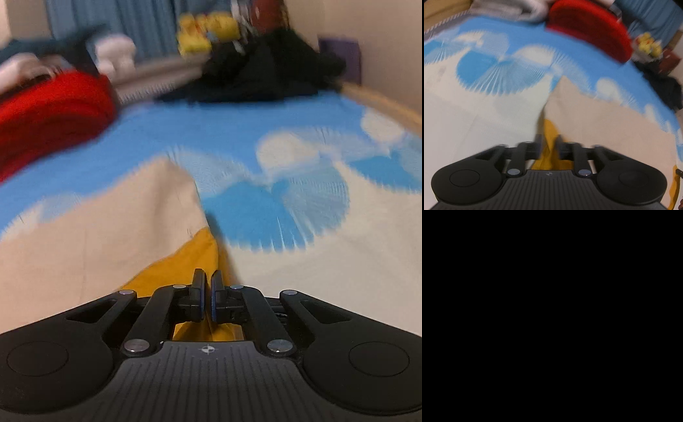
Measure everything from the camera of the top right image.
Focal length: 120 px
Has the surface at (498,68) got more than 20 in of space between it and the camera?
No.
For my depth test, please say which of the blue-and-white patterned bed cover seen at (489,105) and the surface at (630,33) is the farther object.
The surface at (630,33).
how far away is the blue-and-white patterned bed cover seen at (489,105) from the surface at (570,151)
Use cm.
19.5 cm.
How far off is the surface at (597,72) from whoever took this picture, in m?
0.463 m.
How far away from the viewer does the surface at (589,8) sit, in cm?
44.0 cm.
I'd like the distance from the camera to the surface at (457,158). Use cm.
14.5 cm.
